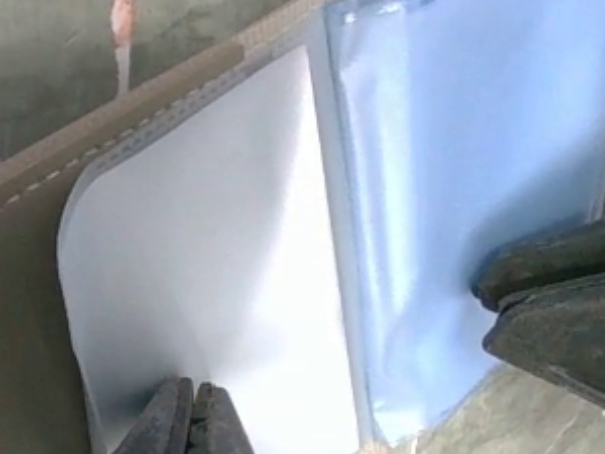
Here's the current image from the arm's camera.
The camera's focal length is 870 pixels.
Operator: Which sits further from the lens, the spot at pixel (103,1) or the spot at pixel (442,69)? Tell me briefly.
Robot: It would be the spot at pixel (442,69).
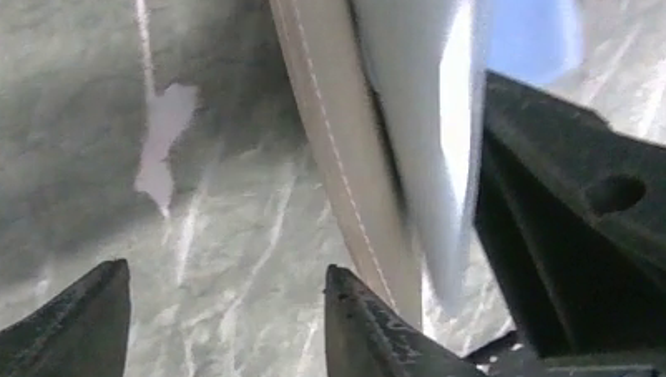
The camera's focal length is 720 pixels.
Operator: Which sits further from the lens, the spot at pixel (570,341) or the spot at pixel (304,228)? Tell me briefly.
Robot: It would be the spot at pixel (304,228).
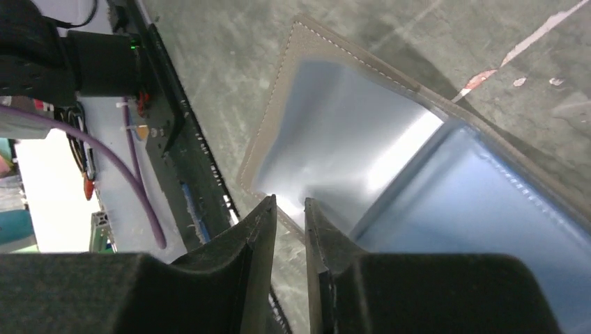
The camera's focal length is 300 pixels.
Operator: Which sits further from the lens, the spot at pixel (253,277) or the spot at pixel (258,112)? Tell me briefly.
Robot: It would be the spot at pixel (258,112).
